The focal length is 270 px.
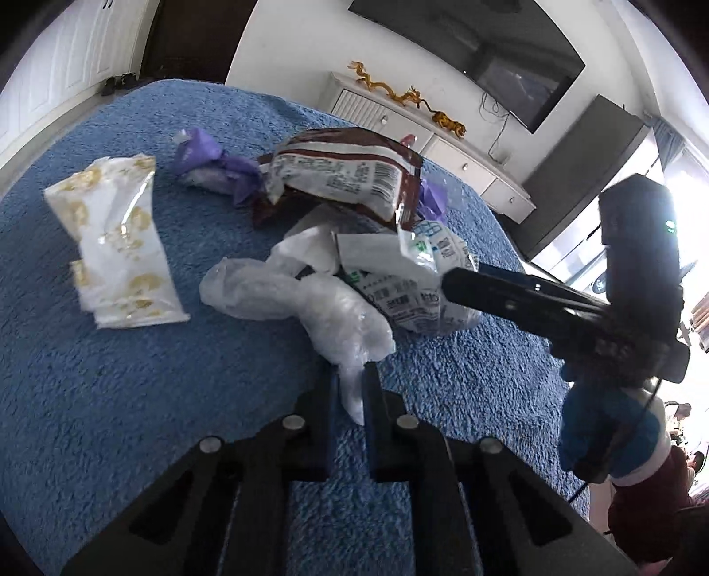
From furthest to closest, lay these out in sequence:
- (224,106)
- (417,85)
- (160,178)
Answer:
1. (417,85)
2. (224,106)
3. (160,178)

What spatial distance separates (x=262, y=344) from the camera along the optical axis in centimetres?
12.2

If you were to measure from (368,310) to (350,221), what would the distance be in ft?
0.184

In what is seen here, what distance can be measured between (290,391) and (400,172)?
13.7 cm

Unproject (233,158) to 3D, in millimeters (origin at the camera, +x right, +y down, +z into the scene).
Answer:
(-74, -88, 144)

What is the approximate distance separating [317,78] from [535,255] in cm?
201.8

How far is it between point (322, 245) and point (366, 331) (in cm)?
5.1

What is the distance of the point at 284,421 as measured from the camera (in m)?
0.076

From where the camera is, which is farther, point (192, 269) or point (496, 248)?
point (496, 248)

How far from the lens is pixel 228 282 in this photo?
0.117 m

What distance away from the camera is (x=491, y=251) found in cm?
31.4

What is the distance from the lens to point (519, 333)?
0.238 m

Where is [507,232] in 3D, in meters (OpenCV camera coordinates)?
(1.347, -0.559, 2.005)

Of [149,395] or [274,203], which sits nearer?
[149,395]

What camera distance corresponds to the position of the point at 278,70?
109.8 cm

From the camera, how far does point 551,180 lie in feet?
5.335

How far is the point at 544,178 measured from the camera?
5.538 ft

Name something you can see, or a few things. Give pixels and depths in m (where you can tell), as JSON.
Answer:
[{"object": "brown snack wrapper", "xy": [346, 173], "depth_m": 0.144}, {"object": "white-and-gold packet", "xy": [119, 244], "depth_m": 0.090}, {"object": "crumpled clear plastic film", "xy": [309, 305]}]
